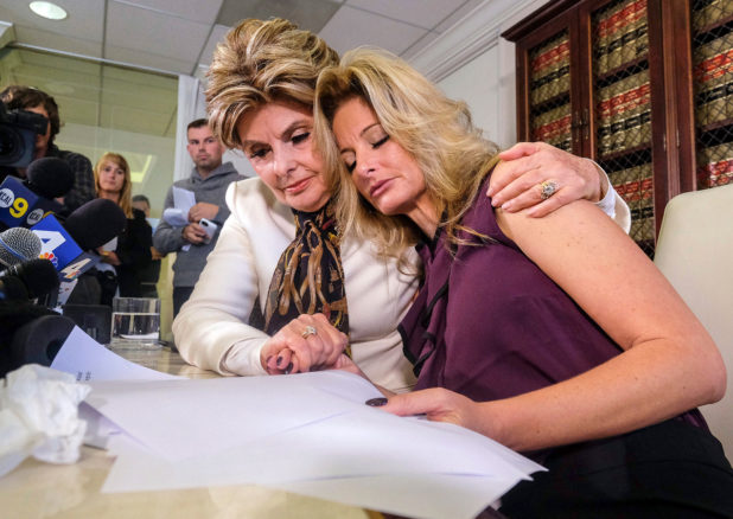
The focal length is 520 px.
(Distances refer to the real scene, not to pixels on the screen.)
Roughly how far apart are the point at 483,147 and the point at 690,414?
63 centimetres

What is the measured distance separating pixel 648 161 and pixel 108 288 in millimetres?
2589

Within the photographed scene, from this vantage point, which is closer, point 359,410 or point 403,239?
point 359,410

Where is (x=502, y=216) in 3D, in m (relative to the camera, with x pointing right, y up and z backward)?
(0.21, 0.07, -0.80)

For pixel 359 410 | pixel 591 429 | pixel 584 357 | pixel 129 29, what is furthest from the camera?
pixel 129 29

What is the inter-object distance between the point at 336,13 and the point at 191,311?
3.35 metres

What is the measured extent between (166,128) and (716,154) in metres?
4.67

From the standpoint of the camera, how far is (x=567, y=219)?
69 cm

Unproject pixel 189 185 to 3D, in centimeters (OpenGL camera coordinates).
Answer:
(-120, 50, -349)

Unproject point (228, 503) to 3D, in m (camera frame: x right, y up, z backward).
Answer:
(-0.07, -0.12, -0.25)

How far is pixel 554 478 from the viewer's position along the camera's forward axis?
0.52m

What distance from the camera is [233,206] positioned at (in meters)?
1.36

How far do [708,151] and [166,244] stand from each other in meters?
2.83

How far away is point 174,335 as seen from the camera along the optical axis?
1.15 m

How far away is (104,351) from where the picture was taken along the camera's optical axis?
24.5 inches

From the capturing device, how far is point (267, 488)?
27 cm

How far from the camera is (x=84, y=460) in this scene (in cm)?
30

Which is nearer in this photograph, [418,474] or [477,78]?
[418,474]

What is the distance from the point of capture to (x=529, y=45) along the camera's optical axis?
10.2ft

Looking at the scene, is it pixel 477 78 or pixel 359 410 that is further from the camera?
pixel 477 78

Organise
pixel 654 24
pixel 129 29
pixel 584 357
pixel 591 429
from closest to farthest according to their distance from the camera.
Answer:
pixel 591 429
pixel 584 357
pixel 654 24
pixel 129 29

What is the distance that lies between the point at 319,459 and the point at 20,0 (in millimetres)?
4801

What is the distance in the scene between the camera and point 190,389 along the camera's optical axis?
394 millimetres
